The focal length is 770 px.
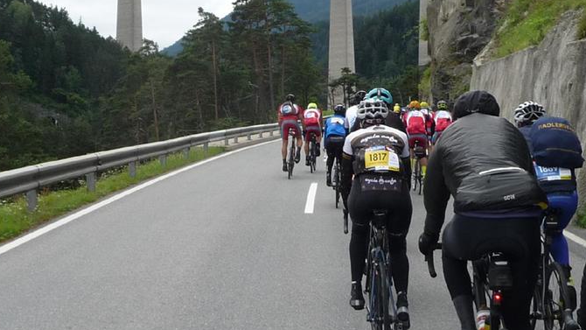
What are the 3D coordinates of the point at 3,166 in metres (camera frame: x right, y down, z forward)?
(-18.86, 0.08, 49.86)

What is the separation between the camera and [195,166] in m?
21.3

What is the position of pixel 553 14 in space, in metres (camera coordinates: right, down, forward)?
(6.01, -3.49, 17.71)

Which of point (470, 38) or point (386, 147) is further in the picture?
point (470, 38)

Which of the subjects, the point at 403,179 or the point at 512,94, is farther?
the point at 512,94

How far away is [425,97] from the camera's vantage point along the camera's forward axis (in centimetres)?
3649

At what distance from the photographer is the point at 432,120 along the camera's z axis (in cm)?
1557

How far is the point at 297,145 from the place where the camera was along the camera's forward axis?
1801 cm

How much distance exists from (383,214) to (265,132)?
3442 cm

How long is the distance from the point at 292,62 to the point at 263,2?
1105cm

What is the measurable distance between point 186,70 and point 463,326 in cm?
6272

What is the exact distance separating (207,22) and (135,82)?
1349 centimetres

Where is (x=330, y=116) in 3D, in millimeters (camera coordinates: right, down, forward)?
(598, -791, 12454)

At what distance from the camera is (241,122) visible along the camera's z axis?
69.8m

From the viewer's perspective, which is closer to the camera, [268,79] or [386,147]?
[386,147]

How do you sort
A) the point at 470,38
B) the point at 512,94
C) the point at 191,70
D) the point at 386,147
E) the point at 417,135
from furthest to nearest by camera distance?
the point at 191,70 → the point at 470,38 → the point at 512,94 → the point at 417,135 → the point at 386,147

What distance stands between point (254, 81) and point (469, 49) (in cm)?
4116

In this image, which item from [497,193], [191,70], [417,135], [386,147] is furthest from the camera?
[191,70]

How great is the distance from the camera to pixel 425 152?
13.3 meters

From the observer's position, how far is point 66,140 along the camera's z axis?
76.2 meters

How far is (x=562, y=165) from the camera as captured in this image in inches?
235

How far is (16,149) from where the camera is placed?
180 ft

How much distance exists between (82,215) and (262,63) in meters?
58.4
